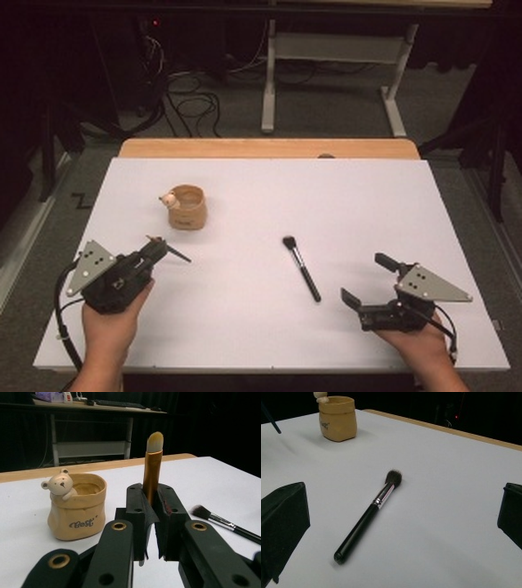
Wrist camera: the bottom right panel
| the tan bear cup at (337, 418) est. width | 8 cm |
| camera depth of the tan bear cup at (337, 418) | 38 cm |
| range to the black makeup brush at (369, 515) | 20 cm |
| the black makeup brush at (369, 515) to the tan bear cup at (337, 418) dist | 25 cm |
